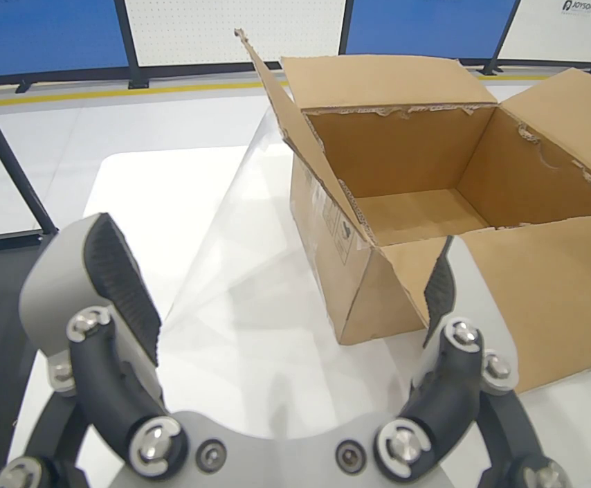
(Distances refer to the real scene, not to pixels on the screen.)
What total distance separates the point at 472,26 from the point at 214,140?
2.451 m

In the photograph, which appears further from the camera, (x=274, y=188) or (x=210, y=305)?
(x=274, y=188)

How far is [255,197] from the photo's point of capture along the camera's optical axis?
530 mm

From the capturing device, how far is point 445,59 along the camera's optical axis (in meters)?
0.518

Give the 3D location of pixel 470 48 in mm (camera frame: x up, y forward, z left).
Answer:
(1708, 2802, -1534)

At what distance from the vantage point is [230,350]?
35.8cm

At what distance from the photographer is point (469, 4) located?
2.529 meters

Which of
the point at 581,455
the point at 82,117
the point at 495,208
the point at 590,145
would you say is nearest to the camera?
the point at 581,455

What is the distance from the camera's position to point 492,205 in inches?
20.05

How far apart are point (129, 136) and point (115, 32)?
803 millimetres

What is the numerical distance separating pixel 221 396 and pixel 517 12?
372.5 cm

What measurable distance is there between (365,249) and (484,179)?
360 millimetres

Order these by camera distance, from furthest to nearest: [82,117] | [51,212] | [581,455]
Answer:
[82,117] → [51,212] → [581,455]

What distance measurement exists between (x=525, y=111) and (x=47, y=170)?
1.913 meters

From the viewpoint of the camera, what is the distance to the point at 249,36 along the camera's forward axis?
2236mm

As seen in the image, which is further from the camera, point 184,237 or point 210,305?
point 184,237

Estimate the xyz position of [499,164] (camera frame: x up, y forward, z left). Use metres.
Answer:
(0.115, 0.482, -0.297)

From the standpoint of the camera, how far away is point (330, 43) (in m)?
2.433

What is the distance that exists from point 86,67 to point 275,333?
255.2 cm

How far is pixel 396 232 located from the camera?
0.488 m

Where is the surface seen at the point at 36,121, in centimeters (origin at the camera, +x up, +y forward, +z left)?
(74.6, 185.6, 158.7)

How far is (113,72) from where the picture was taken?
2.127m

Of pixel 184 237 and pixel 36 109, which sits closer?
pixel 184 237
